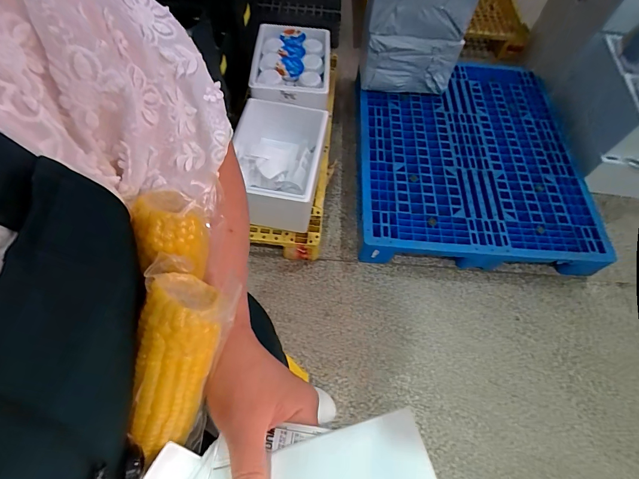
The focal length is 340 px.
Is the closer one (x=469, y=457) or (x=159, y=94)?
(x=159, y=94)

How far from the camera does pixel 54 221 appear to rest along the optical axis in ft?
0.47

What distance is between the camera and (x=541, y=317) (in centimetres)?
136.5

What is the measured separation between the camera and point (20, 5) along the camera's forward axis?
0.14 metres

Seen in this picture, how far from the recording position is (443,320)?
1.32 meters

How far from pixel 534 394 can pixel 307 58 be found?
159.2 centimetres

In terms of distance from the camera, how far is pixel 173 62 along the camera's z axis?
253 millimetres

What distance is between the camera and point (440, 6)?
3.897ft

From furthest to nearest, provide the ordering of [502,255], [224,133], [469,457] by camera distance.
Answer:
[502,255], [469,457], [224,133]

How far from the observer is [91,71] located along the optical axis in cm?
15.6

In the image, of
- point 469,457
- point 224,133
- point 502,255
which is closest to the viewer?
point 224,133

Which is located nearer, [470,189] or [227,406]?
[227,406]

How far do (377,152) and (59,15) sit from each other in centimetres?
145.6

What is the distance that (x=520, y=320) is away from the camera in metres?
1.35

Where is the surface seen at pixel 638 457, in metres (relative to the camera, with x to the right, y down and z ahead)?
(1.091, 0.747, 1.164)

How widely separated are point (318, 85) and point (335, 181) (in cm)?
43.2

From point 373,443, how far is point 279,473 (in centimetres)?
6.0

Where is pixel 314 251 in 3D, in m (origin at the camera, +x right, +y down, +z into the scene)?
(-0.020, 0.045, 1.309)

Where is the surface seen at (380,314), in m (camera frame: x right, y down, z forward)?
(0.237, 0.293, 1.326)

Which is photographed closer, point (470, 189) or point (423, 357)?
point (423, 357)

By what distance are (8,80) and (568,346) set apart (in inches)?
65.52

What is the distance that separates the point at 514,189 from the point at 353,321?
0.89m

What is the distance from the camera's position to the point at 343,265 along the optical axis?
140.4 cm
